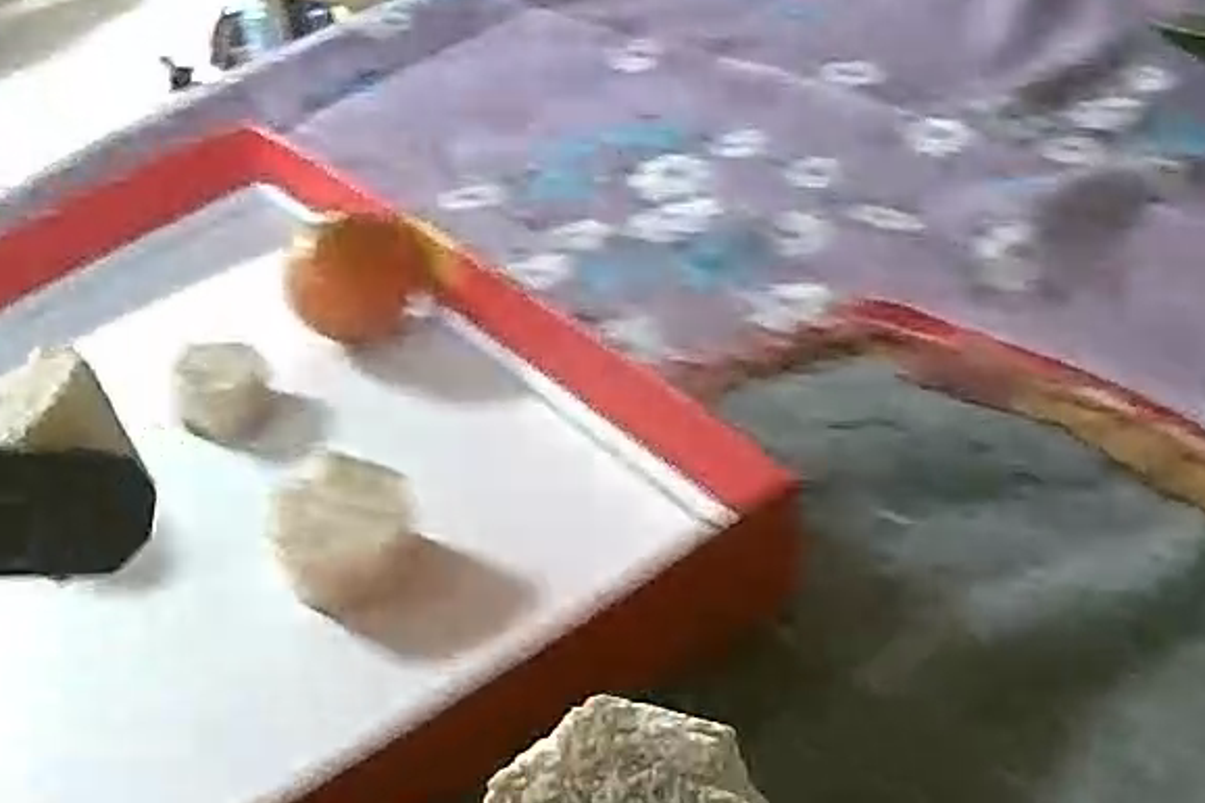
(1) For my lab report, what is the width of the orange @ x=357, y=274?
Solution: 0.038 meters
